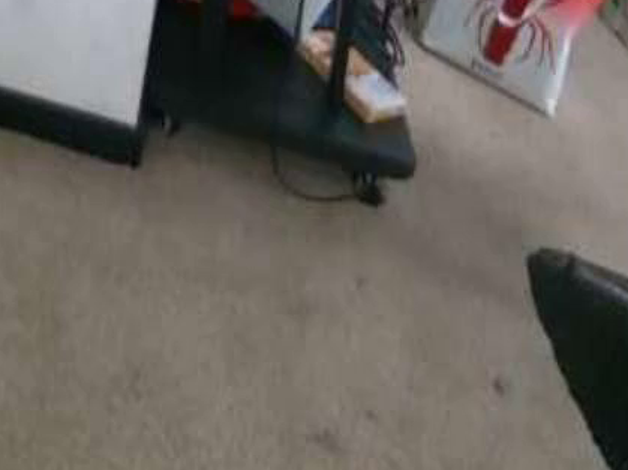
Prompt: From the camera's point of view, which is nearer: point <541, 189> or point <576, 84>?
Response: Point <541, 189> sits closer.

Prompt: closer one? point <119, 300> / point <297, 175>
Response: Closer: point <119, 300>

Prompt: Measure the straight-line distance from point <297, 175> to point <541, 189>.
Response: The distance is about 0.49 m.

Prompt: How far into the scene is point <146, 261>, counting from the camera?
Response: 0.89 m from the camera.

